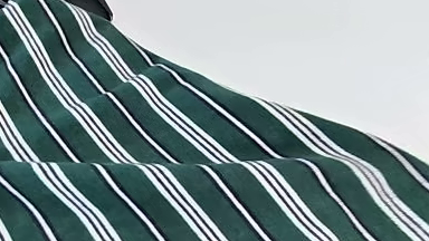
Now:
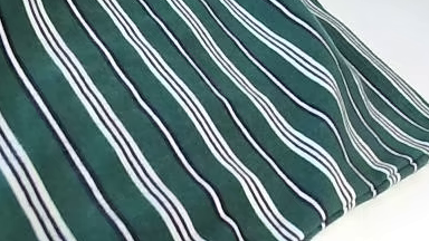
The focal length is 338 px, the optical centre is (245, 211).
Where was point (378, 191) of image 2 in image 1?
moved
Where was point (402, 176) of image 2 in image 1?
moved
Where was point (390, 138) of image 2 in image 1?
moved
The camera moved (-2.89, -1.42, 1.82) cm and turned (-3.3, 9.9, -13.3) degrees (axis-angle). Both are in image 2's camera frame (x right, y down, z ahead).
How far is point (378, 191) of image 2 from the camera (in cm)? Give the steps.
Same point in image 1: it moved, so can't triangulate
Estimated depth ≈ 19.1 cm
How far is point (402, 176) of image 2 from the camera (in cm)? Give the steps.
Same point in image 1: it moved, so can't triangulate
Estimated depth ≈ 20.2 cm
